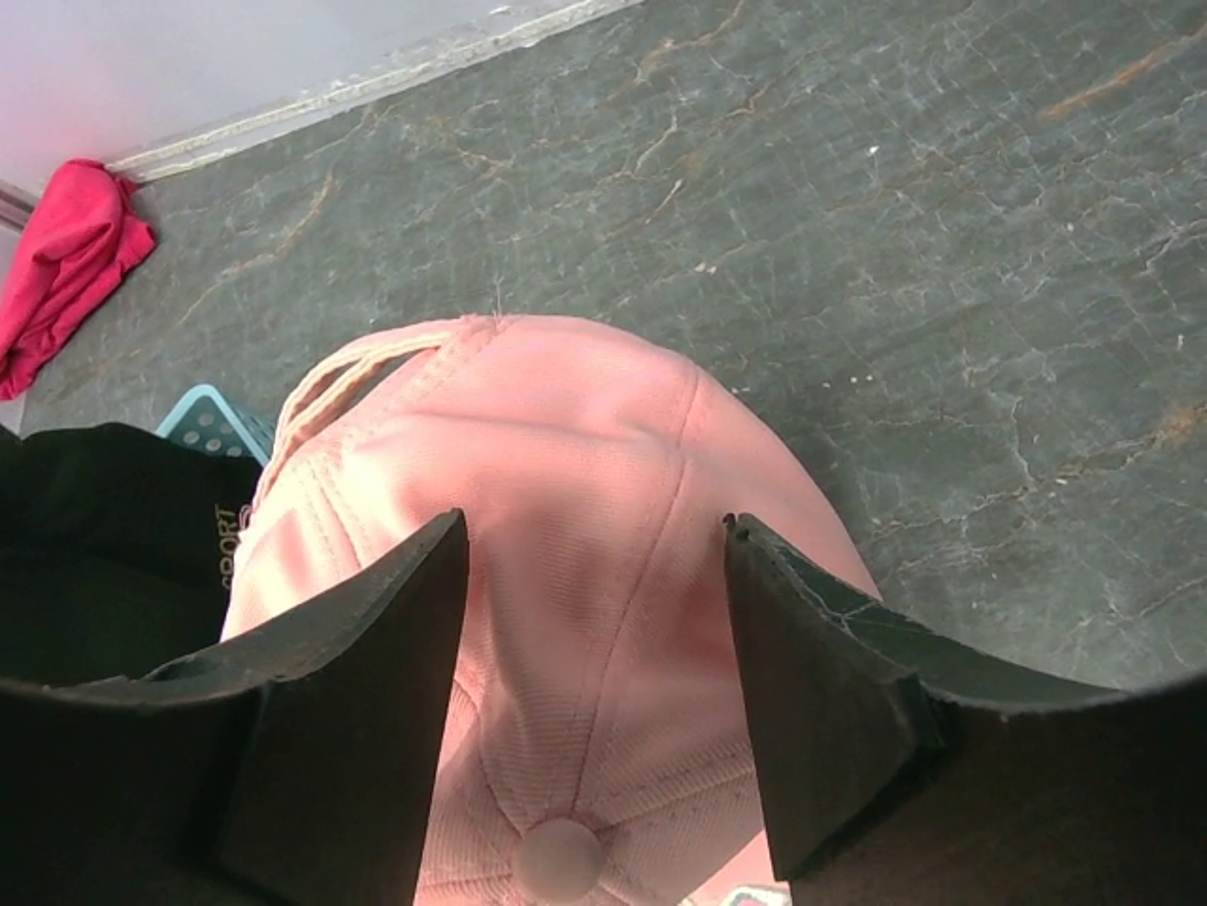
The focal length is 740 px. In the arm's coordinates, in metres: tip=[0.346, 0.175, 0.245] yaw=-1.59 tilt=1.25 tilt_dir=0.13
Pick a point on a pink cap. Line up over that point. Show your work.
Pink cap: at (593, 457)
Where the gripper would land: (598, 540)
Gap right in the image ~ -0.002 m
Gap up in the image ~ 0.019 m
Image right, in the arm's axes = (cos(yaw), sin(yaw)) = (cos(-1.59), sin(-1.59)) = (-0.019, -1.000)
Image up, in the arm's axes = (-sin(yaw), cos(yaw)) = (1.000, -0.019)
Move = gap right * image right + gap up * image up = -0.002 * (-0.019, -1.000) + 0.019 * (1.000, -0.019) = (0.019, 0.002) m
Goal = tip + move = (0.346, 0.175) + (0.019, 0.002) = (0.365, 0.177) m
Length of the move = sqrt(0.019**2 + 0.002**2) = 0.019 m
Lined up to begin with (within 0.02 m)? 0.019 < 0.02, so yes
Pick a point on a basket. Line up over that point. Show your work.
Basket: at (202, 423)
Where the gripper would land: (598, 540)
Gap right in the image ~ -0.331 m
Gap up in the image ~ 0.132 m
Image right, in the arm's axes = (cos(yaw), sin(yaw)) = (cos(-1.59), sin(-1.59)) = (-0.019, -1.000)
Image up, in the arm's axes = (-sin(yaw), cos(yaw)) = (1.000, -0.019)
Move = gap right * image right + gap up * image up = -0.331 * (-0.019, -1.000) + 0.132 * (1.000, -0.019) = (0.138, 0.328) m
Goal = tip + move = (0.346, 0.175) + (0.138, 0.328) = (0.484, 0.503) m
Length of the move = sqrt(0.138**2 + 0.328**2) = 0.356 m
Lined up to begin with (within 0.02 m)? 0.356 >= 0.02, so no
